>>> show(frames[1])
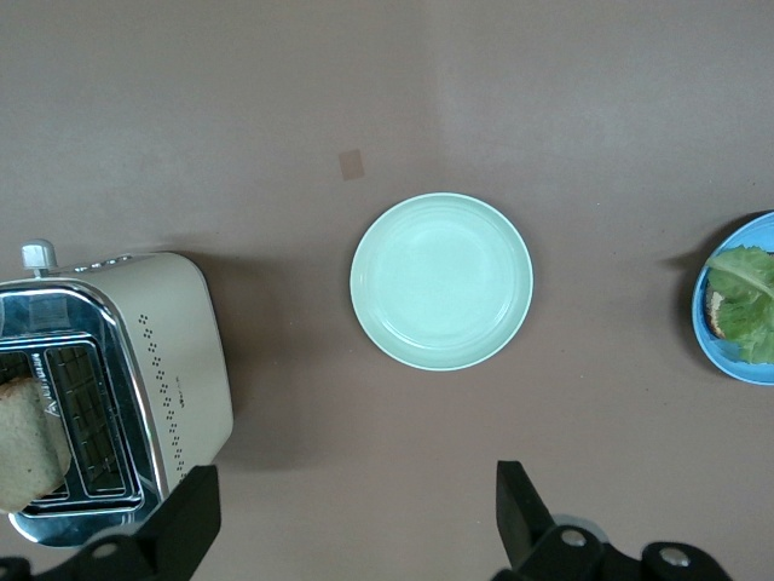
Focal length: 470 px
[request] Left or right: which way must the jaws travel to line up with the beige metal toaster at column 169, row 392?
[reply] Left.
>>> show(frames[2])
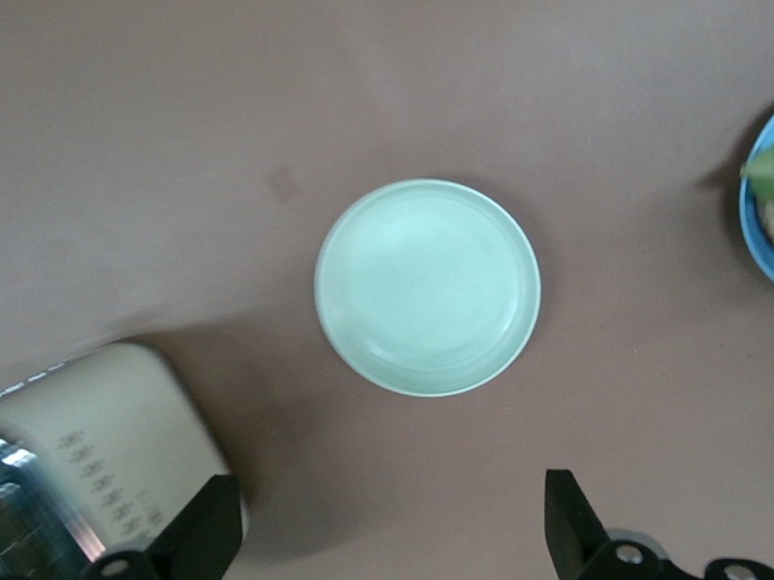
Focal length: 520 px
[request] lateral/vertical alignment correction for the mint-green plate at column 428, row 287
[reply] Right by 0.4 inches and up by 1.4 inches.
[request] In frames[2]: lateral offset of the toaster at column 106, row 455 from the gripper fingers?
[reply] Left by 9.3 inches.
